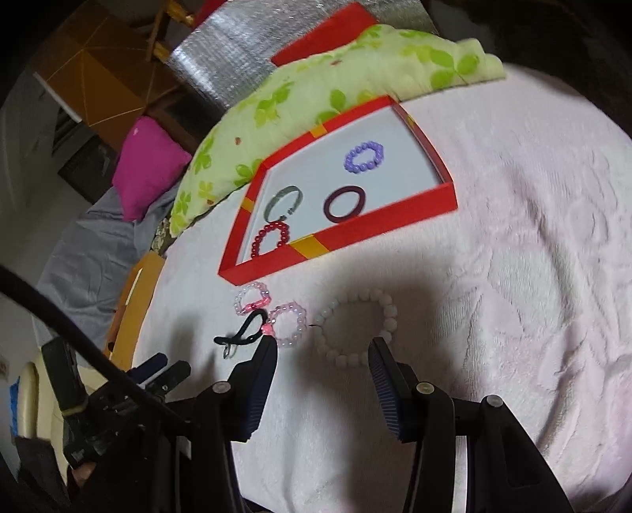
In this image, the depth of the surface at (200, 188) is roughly 507 millimeters.
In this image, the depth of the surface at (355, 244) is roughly 216 millimeters.
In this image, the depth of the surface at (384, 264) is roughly 189 millimeters.
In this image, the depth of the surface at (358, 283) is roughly 194 millimeters.
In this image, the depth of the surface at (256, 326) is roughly 238 millimeters.
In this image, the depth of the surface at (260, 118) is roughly 396 millimeters.
